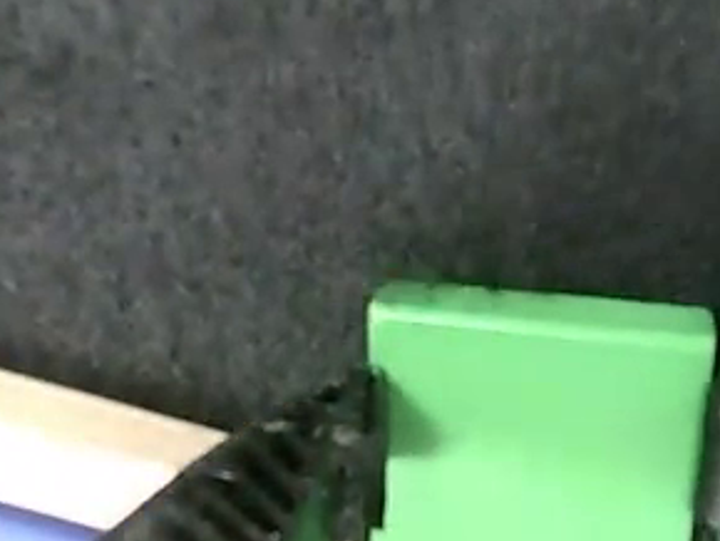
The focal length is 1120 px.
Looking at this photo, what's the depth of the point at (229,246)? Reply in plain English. Around 0.12 m.
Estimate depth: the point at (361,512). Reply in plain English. I'd estimate 0.12 m.
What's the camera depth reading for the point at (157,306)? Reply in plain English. It's about 0.12 m away.
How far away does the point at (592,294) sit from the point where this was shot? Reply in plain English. I'd say 0.12 m.
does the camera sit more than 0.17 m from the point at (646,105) no
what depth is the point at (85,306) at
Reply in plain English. About 0.13 m.
